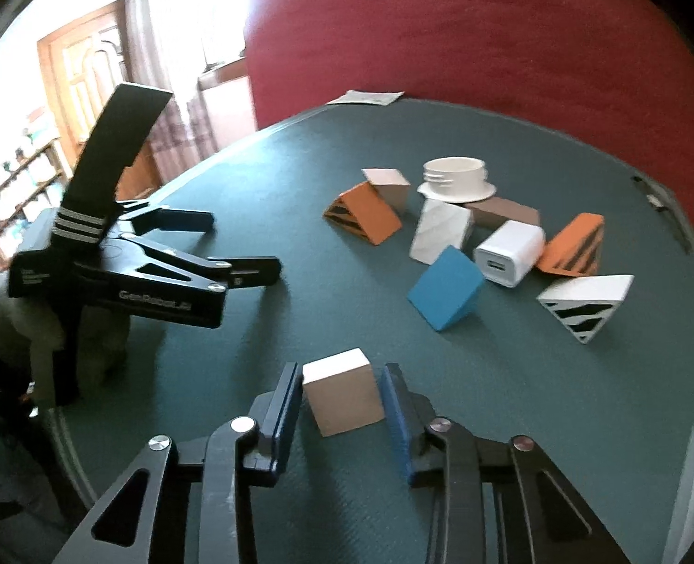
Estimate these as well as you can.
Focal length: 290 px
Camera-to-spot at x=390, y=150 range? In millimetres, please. ~308 millimetres
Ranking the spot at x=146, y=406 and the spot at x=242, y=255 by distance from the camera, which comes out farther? the spot at x=242, y=255
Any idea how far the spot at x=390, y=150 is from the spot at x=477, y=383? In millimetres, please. ~277 millimetres
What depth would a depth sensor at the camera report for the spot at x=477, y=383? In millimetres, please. ~117 millimetres
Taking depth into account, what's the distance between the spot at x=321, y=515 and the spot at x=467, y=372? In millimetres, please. ~92 millimetres
